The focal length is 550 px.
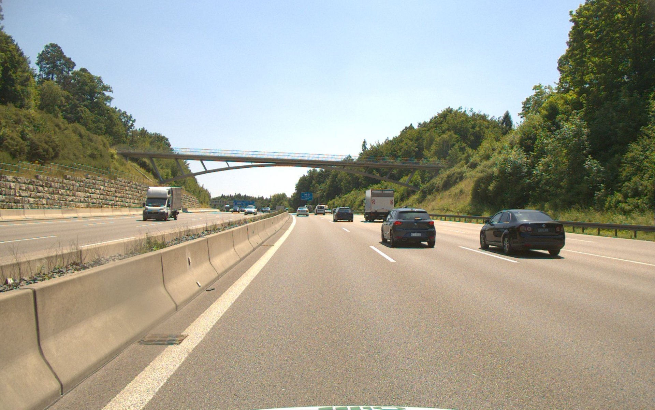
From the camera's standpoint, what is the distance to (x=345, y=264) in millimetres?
14486

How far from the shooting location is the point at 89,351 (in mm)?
5047

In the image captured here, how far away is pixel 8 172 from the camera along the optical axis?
53876mm

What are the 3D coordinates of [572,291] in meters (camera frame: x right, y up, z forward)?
(4.41, -1.58, 10.13)

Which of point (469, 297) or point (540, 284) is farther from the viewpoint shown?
point (540, 284)

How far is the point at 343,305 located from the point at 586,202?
44.5 metres

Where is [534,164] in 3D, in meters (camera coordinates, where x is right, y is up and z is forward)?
(22.72, 4.03, 62.17)

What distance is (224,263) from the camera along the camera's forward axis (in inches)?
490

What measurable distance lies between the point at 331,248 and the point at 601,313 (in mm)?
12551

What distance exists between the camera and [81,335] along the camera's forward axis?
4957mm

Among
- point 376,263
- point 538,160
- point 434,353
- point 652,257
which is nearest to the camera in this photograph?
point 434,353

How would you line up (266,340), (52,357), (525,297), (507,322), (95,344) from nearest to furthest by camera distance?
(52,357)
(95,344)
(266,340)
(507,322)
(525,297)

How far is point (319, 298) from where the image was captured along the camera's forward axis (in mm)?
9090

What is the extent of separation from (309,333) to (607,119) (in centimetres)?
5075

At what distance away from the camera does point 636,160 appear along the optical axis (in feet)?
140

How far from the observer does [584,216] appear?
144 ft

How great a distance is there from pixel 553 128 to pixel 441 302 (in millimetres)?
60250

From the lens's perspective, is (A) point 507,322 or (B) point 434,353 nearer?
(B) point 434,353

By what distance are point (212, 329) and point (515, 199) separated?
189ft

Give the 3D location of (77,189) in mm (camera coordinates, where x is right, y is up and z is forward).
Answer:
(-30404, 1354, 65538)

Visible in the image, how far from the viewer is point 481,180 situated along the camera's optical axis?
2722 inches

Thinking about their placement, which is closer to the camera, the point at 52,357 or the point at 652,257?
the point at 52,357

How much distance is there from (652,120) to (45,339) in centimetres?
5179
